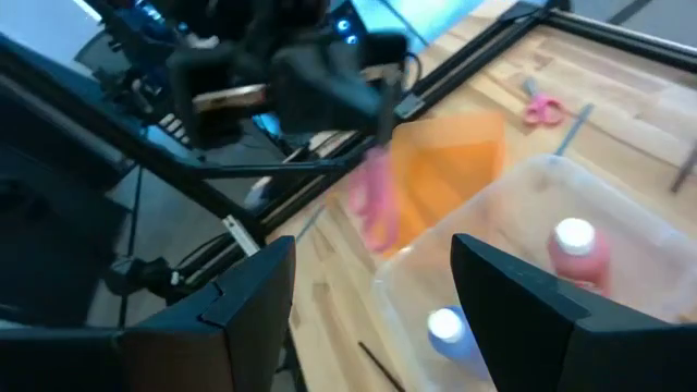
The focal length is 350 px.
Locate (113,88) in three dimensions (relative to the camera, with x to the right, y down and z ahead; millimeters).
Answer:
(-1060, -477, 1599)

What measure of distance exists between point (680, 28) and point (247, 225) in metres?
1.950

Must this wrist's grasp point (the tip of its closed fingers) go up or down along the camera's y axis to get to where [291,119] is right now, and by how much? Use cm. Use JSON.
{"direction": "up", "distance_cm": 7.0}

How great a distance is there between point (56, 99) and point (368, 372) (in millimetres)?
585

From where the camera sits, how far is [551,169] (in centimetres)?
37.6

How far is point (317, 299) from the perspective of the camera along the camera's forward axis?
62.7 centimetres

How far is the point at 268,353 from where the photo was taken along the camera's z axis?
7.9 centimetres

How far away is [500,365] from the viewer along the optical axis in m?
0.081

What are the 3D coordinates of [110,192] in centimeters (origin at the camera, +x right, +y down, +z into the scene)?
(-259.5, -1.5, 386.7)

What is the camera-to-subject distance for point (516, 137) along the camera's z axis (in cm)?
59.3

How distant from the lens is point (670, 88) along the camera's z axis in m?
0.504

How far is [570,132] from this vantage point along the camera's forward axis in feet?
1.796

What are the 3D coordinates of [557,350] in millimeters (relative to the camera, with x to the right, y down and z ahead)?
(37, 28, 62)

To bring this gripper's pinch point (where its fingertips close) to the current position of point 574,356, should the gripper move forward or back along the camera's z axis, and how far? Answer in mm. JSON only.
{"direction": "back", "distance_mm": 51}

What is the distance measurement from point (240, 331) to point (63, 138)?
4.323m

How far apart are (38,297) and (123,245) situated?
73.3 cm

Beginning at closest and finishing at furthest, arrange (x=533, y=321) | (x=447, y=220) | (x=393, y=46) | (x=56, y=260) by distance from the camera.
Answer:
(x=533, y=321)
(x=393, y=46)
(x=447, y=220)
(x=56, y=260)

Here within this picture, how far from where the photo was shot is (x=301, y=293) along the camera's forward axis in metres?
0.654

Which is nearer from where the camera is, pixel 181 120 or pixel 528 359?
pixel 528 359

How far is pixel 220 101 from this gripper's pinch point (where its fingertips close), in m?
0.169

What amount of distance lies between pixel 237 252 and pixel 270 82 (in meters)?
0.630

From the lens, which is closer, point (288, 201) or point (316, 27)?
point (316, 27)

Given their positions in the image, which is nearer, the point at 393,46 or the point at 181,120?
the point at 181,120

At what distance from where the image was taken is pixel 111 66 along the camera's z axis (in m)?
1.715

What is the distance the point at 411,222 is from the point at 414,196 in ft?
0.172

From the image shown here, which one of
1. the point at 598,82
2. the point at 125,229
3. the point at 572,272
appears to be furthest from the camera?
the point at 125,229

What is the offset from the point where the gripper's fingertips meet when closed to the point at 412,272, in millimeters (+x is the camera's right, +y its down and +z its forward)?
(68, 77, 318)
